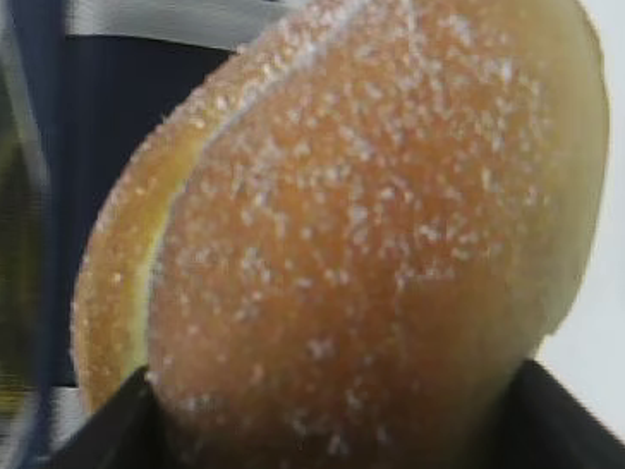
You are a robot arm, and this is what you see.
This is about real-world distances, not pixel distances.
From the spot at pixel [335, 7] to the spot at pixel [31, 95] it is 0.141 metres.
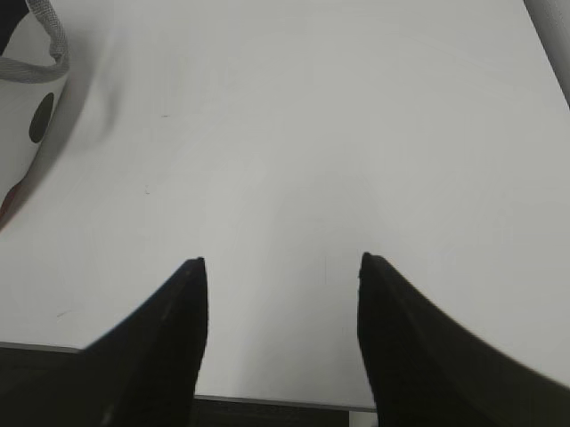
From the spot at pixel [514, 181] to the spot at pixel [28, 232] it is 0.432 metres.
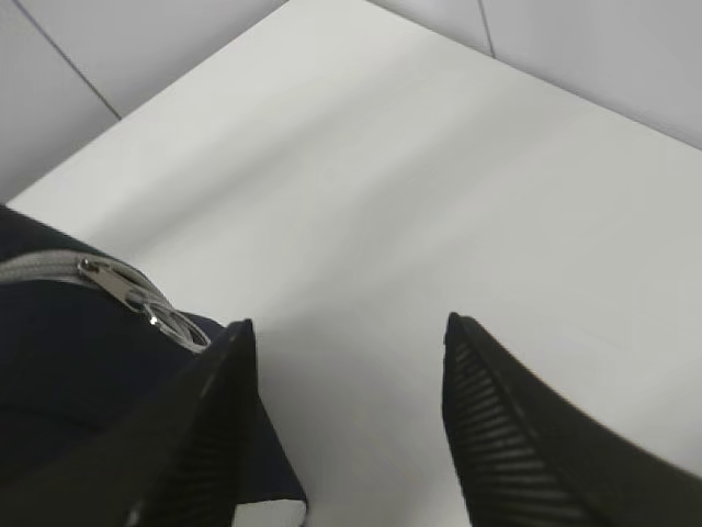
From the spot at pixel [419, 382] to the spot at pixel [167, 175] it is 0.420 metres.
